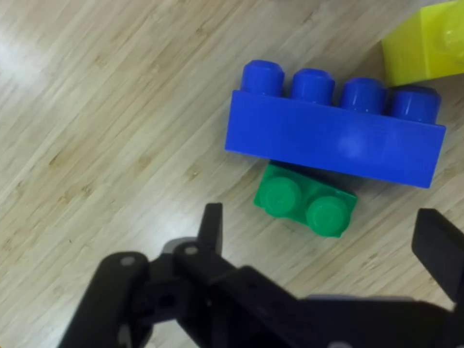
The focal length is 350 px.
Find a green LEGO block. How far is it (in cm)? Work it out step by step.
Pixel: (294, 197)
Edges: (260, 185), (349, 220)
Size in pixels = √((349 - 260)² + (220 - 185)²) = 96 px
Physical size ≈ 5.8 cm
Distance = focal length · physical size / size in pixels = 350 · 5.8 / 96 = 21.1 cm
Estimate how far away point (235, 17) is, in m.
0.231
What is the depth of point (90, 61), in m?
0.248
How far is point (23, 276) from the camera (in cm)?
28.8
